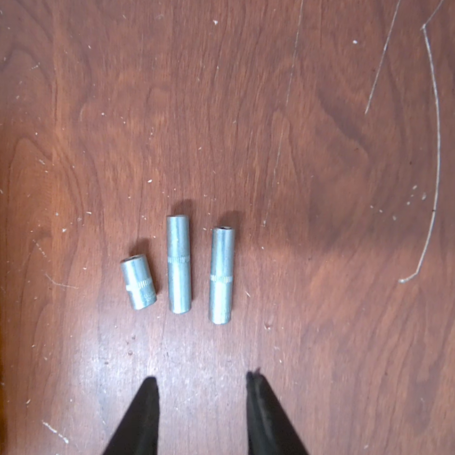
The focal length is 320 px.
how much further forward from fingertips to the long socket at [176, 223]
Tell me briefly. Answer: Looks like 0.076 metres.
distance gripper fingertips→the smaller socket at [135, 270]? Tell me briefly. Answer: The fingertips are 0.078 metres from the smaller socket at [135, 270].
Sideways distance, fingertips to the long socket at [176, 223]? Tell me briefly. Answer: Close to 0.017 metres left.
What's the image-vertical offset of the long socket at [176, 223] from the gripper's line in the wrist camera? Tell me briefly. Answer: About 0.015 metres up.
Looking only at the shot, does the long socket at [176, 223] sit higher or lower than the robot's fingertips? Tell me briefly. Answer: In the shot, the long socket at [176, 223] appears higher than the robot's fingertips.
